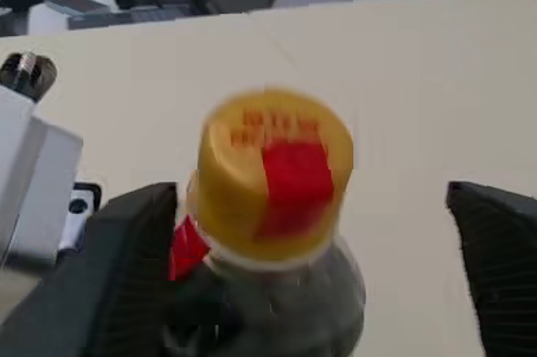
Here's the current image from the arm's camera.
### the yellow cap at (266, 195) how wide
(Unit: centimeters) Tell me briefly.
Best guess: 3 cm.

### Which is nearer to us in this shot, the bottle or the yellow cap at (266, 195)? Answer in a sentence.
The yellow cap is nearer the lens.

